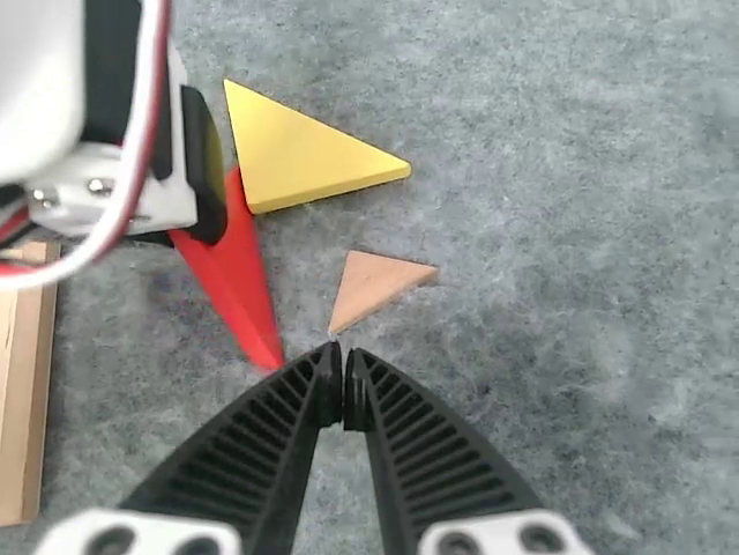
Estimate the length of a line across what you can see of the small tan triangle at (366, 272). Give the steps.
Physical span ~ 2.5 cm
Endpoints: (354, 251), (385, 304)
Span in pixels = sqrt((385 - 354)**2 + (304 - 251)**2) = 61 px
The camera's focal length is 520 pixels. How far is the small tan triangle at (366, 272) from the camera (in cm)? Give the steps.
Distance = focal length * physical span / span in pixels = 520 * 2.5 / 61 = 21.3 cm
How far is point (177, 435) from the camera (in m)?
0.189
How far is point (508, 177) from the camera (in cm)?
22.3
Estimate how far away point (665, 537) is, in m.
0.170
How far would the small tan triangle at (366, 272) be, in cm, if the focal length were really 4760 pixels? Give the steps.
Distance = focal length * physical span / span in pixels = 4760 * 2.5 / 61 = 195.1 cm
